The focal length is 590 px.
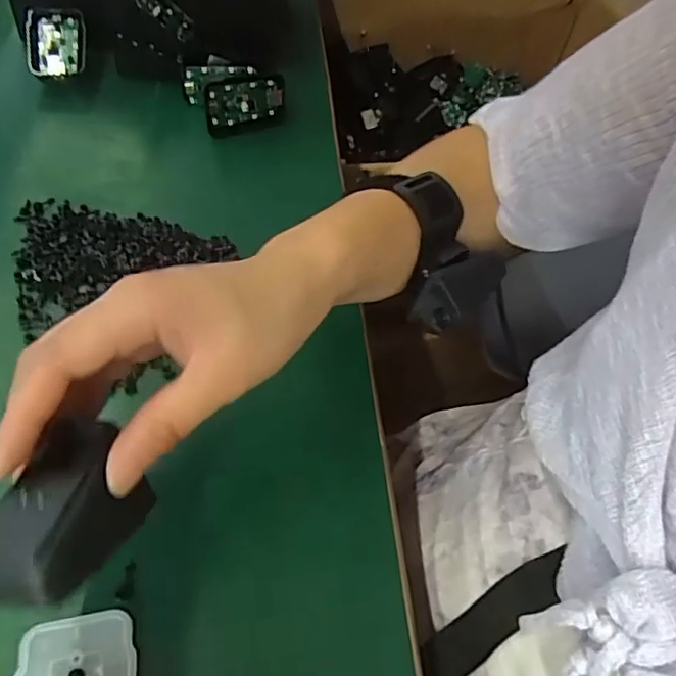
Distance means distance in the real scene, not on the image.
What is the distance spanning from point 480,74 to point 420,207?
0.703m

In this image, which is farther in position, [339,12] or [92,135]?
[339,12]

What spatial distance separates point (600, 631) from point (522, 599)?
0.081m

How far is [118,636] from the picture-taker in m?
0.253

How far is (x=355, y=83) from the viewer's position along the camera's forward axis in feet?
2.761

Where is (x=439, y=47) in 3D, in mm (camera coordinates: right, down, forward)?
(155, -448, 886)

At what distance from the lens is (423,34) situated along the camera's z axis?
2.856 ft

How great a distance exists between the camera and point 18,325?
13.30 inches

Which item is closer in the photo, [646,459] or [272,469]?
[646,459]

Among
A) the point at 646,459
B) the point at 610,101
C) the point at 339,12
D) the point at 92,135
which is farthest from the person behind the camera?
the point at 339,12

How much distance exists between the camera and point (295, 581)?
0.310 m

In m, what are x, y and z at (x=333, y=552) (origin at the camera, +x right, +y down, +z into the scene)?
(-0.003, 0.113, 0.315)

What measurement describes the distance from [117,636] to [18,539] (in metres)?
0.084

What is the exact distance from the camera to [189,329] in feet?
0.726

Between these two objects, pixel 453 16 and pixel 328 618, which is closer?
pixel 328 618

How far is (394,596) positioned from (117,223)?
0.936 ft

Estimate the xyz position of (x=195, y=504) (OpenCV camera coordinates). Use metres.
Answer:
(-0.076, 0.088, 0.313)

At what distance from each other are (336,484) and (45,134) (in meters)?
0.345

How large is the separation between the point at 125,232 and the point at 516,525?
29.3 cm

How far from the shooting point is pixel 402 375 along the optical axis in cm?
68.5

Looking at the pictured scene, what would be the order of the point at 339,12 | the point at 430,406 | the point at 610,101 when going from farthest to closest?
the point at 339,12
the point at 430,406
the point at 610,101

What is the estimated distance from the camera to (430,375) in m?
0.688

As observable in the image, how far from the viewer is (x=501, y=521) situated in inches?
12.40
